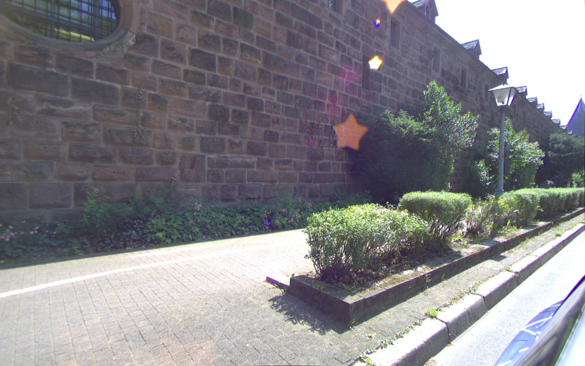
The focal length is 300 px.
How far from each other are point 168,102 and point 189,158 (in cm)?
130

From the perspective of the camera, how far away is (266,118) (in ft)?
28.7

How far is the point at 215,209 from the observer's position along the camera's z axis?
7.43 meters

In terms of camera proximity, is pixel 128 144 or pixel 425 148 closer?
pixel 128 144

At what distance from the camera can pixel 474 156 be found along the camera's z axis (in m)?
18.5

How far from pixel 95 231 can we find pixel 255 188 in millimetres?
4148

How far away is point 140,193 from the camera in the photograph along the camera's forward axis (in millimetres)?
6147

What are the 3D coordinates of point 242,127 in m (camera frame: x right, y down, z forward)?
(-1.26, -1.35, 8.21)

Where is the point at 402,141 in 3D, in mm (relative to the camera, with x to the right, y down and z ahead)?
(4177, -1315, 11066)

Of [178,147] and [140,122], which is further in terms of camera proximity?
[178,147]

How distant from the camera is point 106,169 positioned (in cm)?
613

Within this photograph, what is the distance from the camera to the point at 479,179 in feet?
54.6

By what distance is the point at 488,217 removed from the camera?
240 inches

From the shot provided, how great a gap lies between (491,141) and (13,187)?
2346 cm

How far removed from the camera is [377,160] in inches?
439

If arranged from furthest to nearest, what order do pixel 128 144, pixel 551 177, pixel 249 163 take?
pixel 551 177 → pixel 249 163 → pixel 128 144

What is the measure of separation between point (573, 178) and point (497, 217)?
42.4 meters

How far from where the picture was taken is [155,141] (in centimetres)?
676

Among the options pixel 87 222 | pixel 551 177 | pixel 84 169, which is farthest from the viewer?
pixel 551 177

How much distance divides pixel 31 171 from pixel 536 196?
1123cm

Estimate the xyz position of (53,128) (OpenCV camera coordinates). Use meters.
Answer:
(-4.32, -0.91, 5.57)

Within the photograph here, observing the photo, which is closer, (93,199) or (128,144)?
(93,199)

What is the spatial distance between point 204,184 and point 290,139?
10.2 feet
